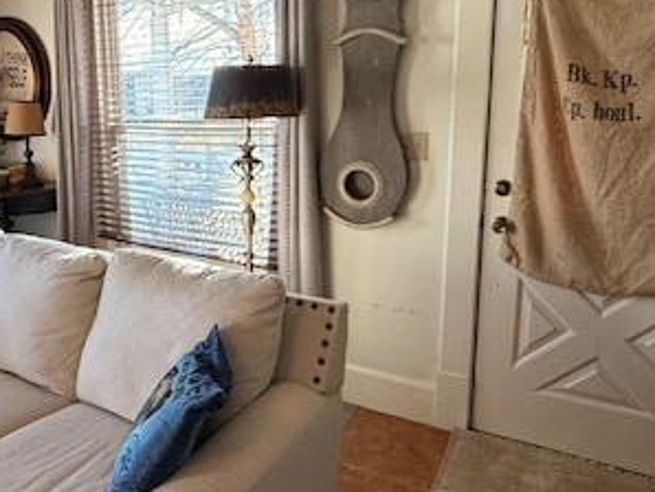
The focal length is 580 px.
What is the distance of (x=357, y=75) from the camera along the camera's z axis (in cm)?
237

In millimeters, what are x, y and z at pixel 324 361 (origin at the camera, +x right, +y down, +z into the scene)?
(-28, 309, 1650)

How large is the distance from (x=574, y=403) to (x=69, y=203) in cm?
258

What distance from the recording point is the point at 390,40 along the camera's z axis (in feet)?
7.54

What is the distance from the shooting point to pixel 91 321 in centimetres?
185

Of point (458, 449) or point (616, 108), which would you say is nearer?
point (616, 108)

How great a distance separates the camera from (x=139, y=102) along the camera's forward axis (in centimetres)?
294

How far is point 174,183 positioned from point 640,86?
201 centimetres

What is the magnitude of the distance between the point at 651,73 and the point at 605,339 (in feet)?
3.08

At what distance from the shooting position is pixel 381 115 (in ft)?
7.83

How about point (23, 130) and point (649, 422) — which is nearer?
point (649, 422)

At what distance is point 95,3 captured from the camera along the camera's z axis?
9.47 ft

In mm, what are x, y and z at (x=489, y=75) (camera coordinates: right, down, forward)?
(568, -640, 2247)

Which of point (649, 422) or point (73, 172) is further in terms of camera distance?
point (73, 172)

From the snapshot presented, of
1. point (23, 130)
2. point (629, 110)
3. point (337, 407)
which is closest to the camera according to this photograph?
point (337, 407)

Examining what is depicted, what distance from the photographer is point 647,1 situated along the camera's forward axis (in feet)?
6.58

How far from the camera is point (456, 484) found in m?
2.29

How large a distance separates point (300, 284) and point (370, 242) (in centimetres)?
36

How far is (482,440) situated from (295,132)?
1.45m

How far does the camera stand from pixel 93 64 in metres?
2.94

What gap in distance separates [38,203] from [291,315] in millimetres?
2167

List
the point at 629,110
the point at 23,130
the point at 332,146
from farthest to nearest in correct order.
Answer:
the point at 23,130 > the point at 332,146 > the point at 629,110

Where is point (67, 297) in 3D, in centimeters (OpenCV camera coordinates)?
(-89, 17, 185)
